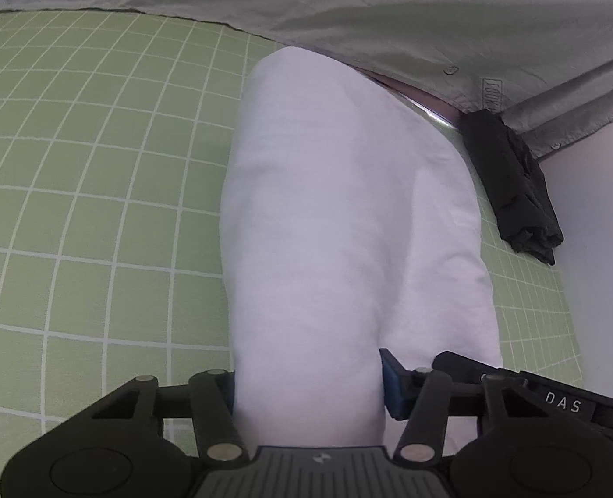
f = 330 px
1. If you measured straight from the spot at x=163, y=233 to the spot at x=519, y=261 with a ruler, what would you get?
~51.3 cm
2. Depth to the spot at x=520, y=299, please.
~40.5 cm
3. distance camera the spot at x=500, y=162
~46.3 cm
